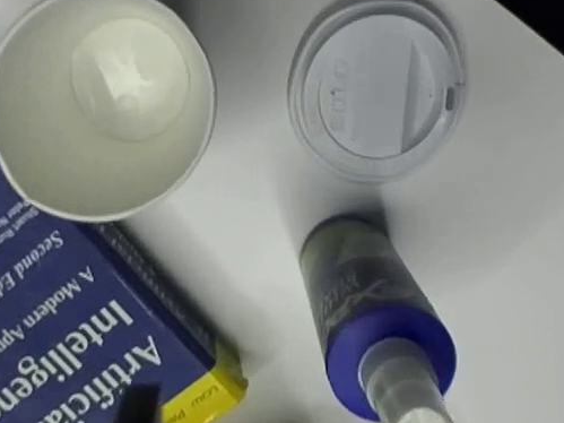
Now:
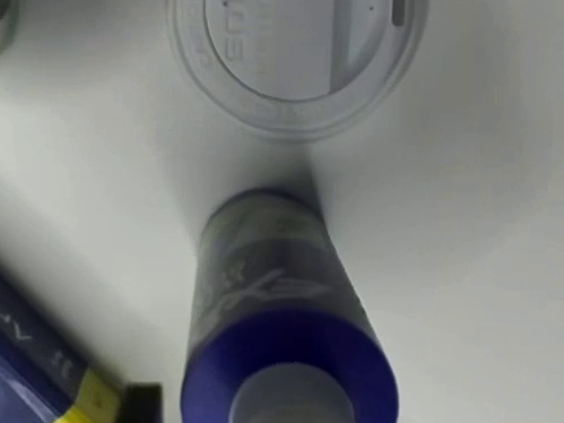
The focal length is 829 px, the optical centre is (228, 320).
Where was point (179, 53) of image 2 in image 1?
[297, 123]
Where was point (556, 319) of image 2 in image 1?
[552, 310]
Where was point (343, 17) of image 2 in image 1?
[411, 102]
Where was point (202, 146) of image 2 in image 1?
[307, 185]
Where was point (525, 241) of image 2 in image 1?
[531, 254]
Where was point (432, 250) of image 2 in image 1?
[465, 260]
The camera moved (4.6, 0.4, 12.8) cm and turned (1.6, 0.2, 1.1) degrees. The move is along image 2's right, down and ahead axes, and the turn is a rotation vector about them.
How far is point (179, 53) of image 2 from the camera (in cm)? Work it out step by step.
Same point in image 1: (297, 123)
Lens distortion: small
Without the rotation = (297, 123) rotated by (-1.6, -0.2, -1.1) degrees = (290, 146)
Disparity in x = 290 - 179 = 111 px
Pixels from centre = 290 - 228 = 62 px
Depth = (focal length * move right - pixels from centre * move ahead) / disparity = (829 * 4.6 - 62 * 12.8) / 111 = (3813.4 - 793.6) / 111 = 3019.8 / 111 = 27.2 cm
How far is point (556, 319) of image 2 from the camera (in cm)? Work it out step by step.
Same point in image 1: (552, 310)
Lens distortion: small
Without the rotation = (552, 310) rotated by (-1.6, -0.2, -1.1) degrees = (549, 327)
Disparity in y = 327 - 319 = 8 px, too small to triangulate
Depth: about 32.4 cm
